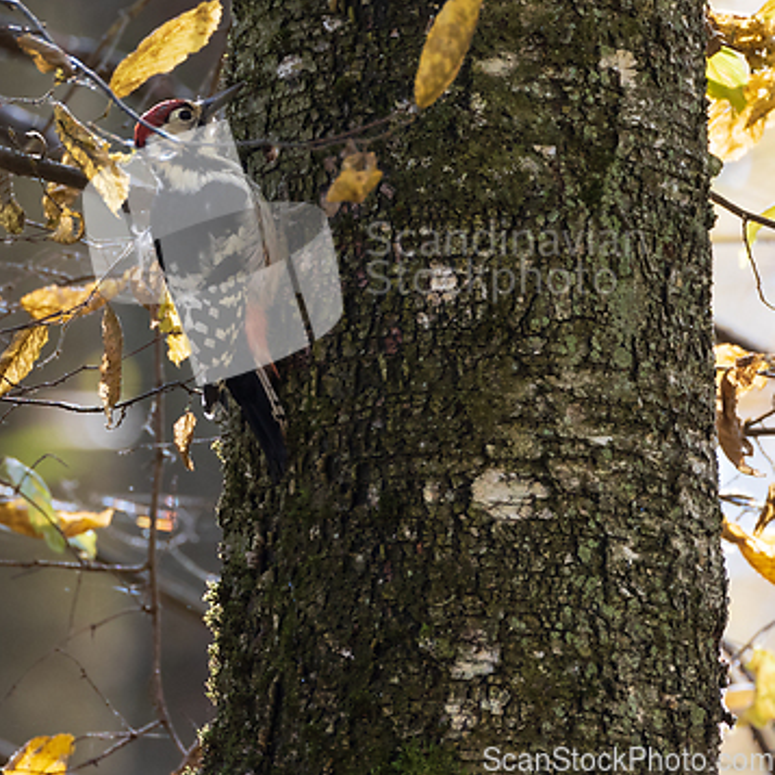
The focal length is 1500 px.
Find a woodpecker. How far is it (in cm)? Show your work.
Position in the image: (218, 259)
Edges: (179, 98), (274, 476)
Size in pixels = √((274 - 179)² + (476 - 98)²) = 390 px
Physical size ≈ 21.1 cm
Depth = focal length · physical size / size in pixels = 1500 · 21.1 / 390 = 81.2 cm
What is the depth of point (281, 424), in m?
0.703
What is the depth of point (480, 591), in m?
0.653
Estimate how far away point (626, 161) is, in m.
0.696
